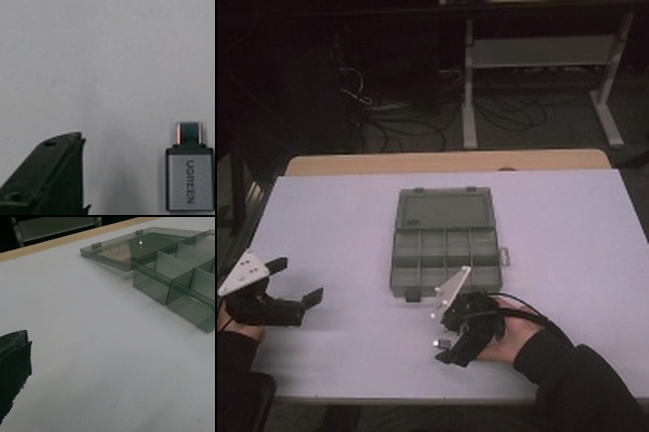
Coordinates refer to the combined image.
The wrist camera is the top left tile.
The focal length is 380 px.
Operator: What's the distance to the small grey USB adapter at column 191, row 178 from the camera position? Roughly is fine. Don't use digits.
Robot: eleven centimetres
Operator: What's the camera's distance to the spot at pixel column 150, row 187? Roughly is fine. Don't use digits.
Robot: twelve centimetres
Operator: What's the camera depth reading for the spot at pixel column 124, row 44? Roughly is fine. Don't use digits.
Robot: thirteen centimetres
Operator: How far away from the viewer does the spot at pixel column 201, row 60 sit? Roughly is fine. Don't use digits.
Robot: twelve centimetres
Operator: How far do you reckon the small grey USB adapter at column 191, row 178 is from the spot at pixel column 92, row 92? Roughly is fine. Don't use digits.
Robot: four centimetres
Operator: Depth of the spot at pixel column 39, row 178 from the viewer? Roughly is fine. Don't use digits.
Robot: seven centimetres
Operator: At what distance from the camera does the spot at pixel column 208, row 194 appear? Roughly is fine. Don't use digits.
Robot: eleven centimetres
